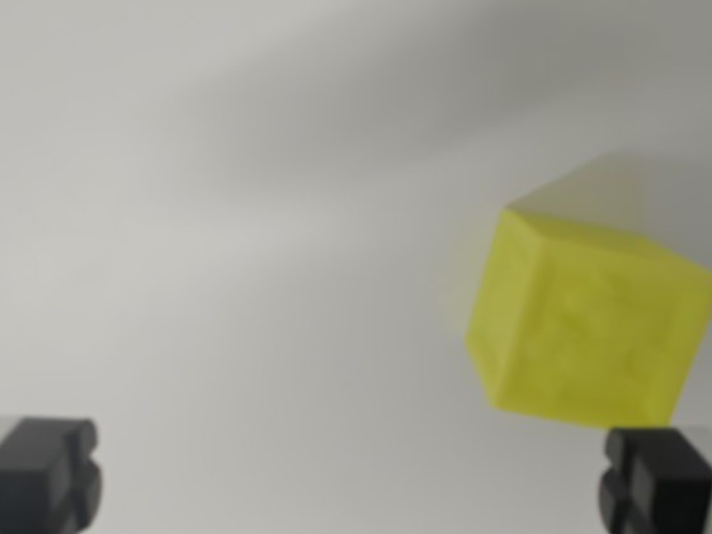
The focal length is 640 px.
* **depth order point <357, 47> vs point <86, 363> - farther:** point <86, 363>
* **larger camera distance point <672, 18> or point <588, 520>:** point <588, 520>
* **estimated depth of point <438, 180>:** 22.6 centimetres
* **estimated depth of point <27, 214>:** 23.1 centimetres
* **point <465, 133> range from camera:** 22.1 centimetres
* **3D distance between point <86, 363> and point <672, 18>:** 24.0 centimetres
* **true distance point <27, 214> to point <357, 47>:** 13.1 centimetres
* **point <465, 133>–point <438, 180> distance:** 1.8 centimetres
